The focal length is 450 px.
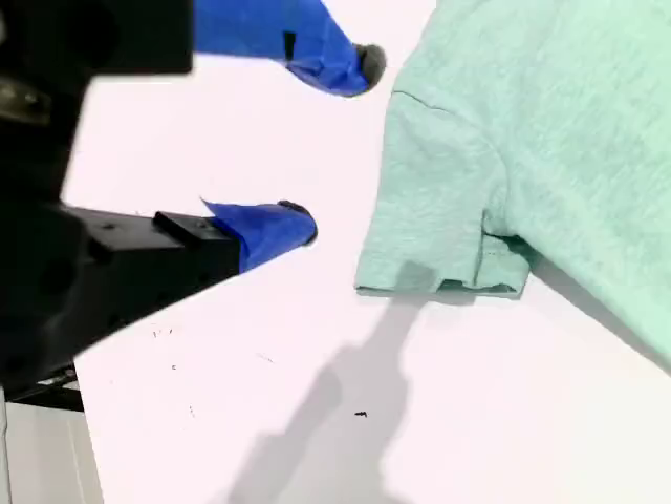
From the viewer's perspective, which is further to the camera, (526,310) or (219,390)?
(219,390)

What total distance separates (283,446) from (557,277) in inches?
4.92

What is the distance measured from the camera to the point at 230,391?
207 mm

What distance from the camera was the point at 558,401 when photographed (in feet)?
0.430

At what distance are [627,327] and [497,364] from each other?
1.53 inches

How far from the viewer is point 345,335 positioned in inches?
7.25

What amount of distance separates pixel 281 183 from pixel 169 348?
0.115 meters

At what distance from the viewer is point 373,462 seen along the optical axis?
15.7 cm

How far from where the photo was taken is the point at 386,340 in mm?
173

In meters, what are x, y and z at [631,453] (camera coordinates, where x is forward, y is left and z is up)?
(0.117, -0.069, -0.058)

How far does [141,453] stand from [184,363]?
4.8 cm

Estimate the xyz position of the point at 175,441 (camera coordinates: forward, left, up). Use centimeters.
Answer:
(21.4, 8.5, -10.2)

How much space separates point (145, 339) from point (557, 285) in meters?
0.222

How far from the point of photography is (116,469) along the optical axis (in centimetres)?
22.9

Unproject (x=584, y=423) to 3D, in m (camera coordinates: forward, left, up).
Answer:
(0.125, -0.061, -0.054)

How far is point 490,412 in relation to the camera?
141 mm

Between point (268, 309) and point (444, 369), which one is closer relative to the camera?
point (444, 369)

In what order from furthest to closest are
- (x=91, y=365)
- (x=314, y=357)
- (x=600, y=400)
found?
(x=91, y=365) → (x=314, y=357) → (x=600, y=400)

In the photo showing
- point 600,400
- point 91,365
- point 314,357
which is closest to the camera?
point 600,400

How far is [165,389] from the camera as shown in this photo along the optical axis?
23.3cm

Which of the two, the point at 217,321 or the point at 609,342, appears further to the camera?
the point at 217,321

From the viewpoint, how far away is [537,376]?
0.137 m
